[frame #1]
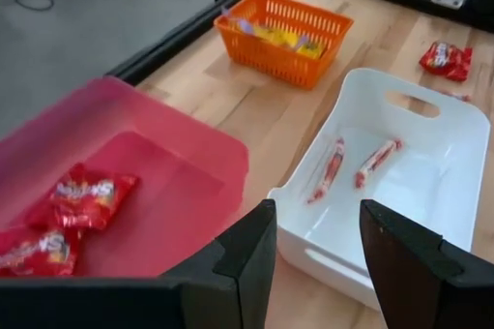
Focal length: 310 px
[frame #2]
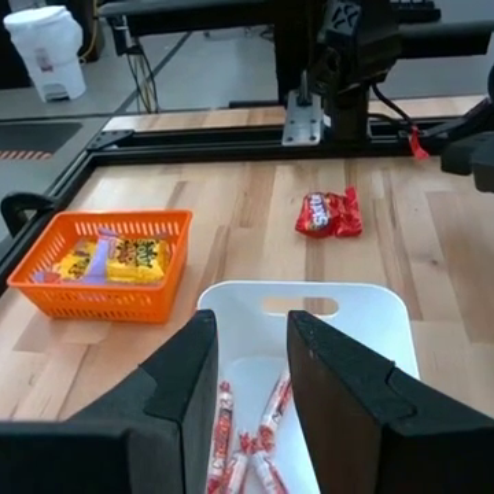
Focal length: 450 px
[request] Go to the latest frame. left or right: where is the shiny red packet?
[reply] right
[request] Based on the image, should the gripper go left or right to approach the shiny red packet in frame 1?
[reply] right
